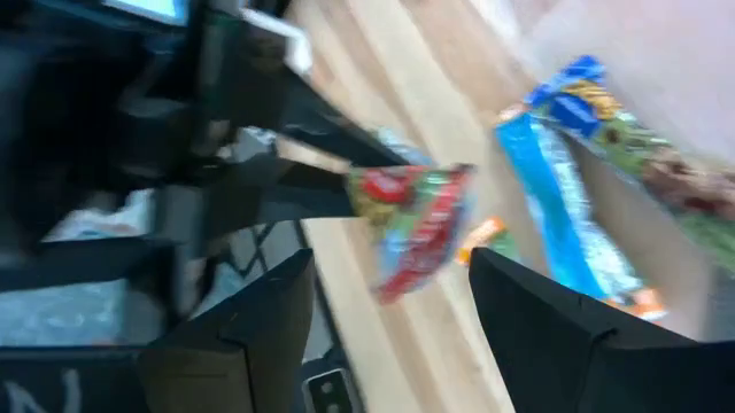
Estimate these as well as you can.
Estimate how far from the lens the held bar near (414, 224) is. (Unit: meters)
0.120 meters
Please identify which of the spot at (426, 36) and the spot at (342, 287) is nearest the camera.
the spot at (426, 36)
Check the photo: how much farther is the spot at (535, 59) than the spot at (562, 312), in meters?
0.161 meters
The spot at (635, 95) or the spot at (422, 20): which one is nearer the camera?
the spot at (635, 95)
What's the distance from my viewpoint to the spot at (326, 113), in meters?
0.124 meters
